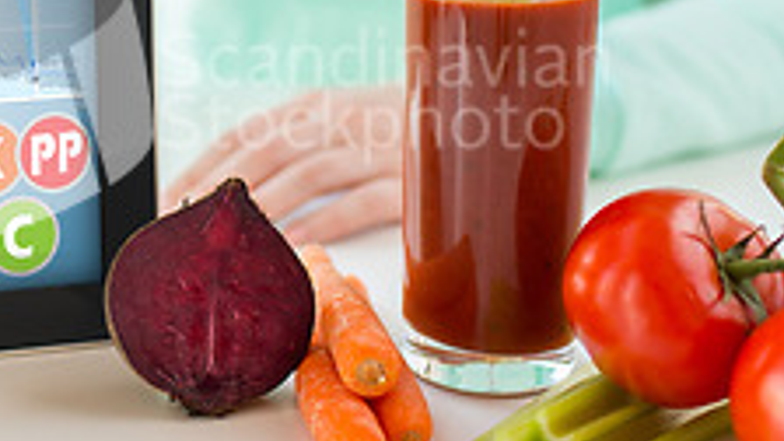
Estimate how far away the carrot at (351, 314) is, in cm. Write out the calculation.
Edges: (300, 248), (383, 396)
Actual size ~ 7.8 cm
Size in pixels = sqrt((383 - 300)**2 + (396 - 248)**2) = 170 px
Focal length ~ 1670 px
Depth = focal length * actual size / size in pixels = 1670 * 7.8 / 170 = 76.6 cm
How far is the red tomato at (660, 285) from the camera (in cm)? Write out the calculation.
Edges: (725, 203), (614, 385)
Actual size ~ 9.3 cm
Size in pixels = sqrt((725 - 614)**2 + (385 - 203)**2) = 213 px
Depth = focal length * actual size / size in pixels = 1670 * 9.3 / 213 = 72.9 cm
